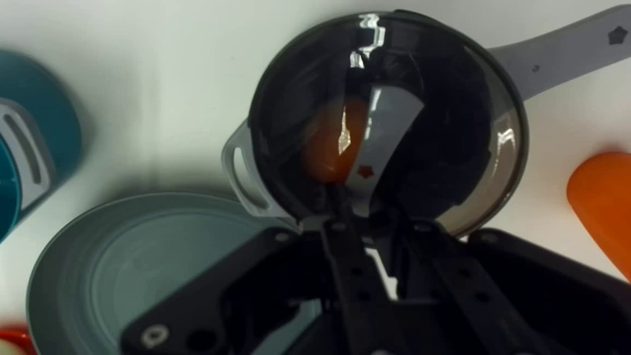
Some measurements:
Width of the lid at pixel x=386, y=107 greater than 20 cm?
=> no
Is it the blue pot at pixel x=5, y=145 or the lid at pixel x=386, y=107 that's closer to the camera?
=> the lid
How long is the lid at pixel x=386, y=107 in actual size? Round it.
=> 11 cm
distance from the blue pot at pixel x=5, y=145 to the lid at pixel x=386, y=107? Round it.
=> 19 cm
